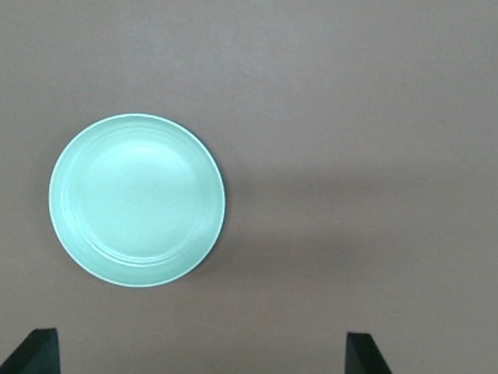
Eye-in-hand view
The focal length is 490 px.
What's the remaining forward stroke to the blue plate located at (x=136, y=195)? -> 40.7 centimeters
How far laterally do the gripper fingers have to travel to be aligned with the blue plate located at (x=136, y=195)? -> 10.4 centimeters left
